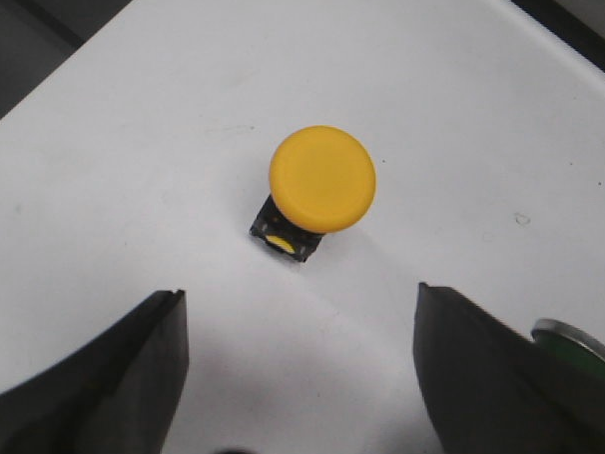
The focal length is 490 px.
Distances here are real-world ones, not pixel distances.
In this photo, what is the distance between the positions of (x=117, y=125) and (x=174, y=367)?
0.16 m

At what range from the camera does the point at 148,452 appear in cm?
9.3

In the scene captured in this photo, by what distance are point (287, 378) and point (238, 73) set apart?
0.502 feet

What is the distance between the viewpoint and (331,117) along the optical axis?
0.844 ft

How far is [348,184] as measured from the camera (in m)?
0.17

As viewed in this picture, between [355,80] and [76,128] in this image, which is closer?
[76,128]

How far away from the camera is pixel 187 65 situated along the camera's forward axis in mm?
248

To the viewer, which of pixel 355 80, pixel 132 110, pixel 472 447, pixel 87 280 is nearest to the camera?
pixel 472 447

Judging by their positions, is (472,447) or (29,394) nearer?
(29,394)

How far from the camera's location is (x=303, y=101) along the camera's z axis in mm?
256

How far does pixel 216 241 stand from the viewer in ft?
0.76

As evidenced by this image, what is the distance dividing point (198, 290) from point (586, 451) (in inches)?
7.19

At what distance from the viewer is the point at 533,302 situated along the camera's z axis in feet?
0.84

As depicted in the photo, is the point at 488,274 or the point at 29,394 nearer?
the point at 29,394

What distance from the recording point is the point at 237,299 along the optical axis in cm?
22.8

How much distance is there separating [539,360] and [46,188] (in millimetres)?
212

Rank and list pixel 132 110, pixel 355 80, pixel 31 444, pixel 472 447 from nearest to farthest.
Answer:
pixel 31 444 < pixel 472 447 < pixel 132 110 < pixel 355 80

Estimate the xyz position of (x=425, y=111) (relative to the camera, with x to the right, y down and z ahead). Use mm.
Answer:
(68, -64, 269)

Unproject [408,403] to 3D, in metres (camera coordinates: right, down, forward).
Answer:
(0.049, 0.082, 0.233)

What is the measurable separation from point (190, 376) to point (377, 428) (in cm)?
8.8

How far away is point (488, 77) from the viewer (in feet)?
0.92

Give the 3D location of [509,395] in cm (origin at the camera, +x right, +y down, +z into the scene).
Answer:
(3.3, 2.7, 8.1)
